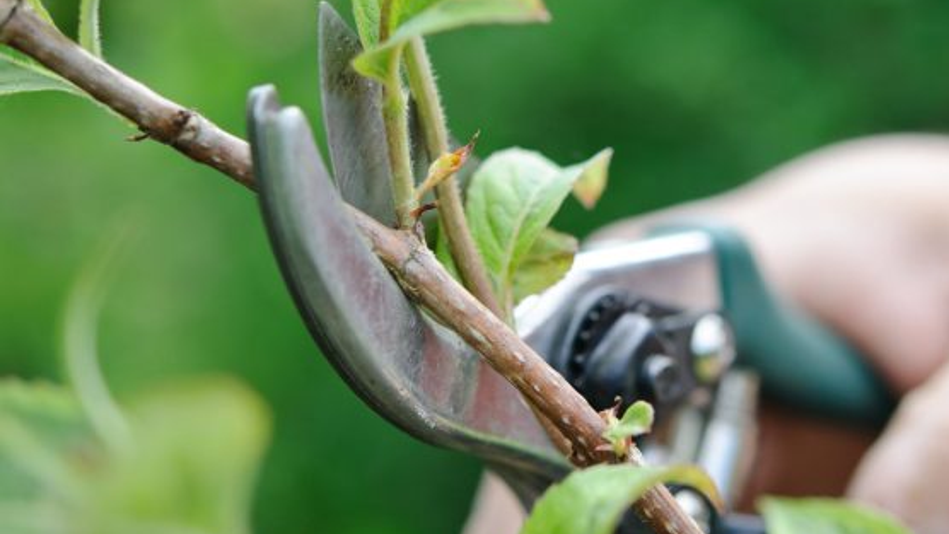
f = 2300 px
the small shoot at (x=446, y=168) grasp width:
0.1 inches.
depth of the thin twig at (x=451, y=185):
12.1 inches.
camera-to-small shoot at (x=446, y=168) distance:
11.6 inches.
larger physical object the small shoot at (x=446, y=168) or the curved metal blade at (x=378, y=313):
The curved metal blade.
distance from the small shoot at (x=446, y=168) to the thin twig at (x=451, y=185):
0.5 inches.
